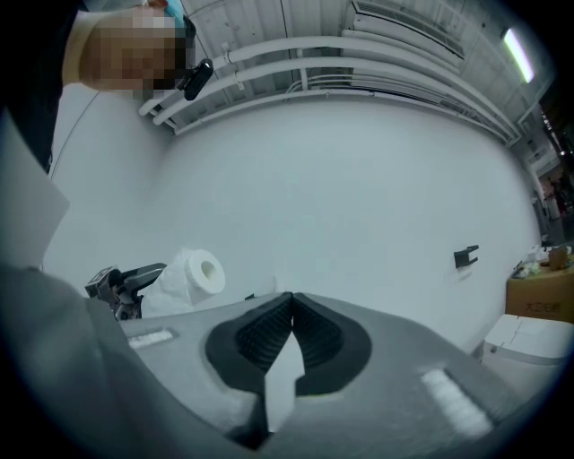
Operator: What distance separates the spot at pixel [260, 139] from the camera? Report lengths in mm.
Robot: about 876 millimetres
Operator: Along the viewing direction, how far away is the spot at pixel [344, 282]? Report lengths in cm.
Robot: about 55.4 centimetres
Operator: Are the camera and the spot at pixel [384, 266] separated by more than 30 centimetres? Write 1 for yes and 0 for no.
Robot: 1
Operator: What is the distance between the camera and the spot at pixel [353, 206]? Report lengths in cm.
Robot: about 65.0 centimetres
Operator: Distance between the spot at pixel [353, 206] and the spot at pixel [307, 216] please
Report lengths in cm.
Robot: about 24.8 centimetres
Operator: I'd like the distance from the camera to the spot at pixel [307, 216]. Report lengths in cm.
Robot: about 67.0 centimetres
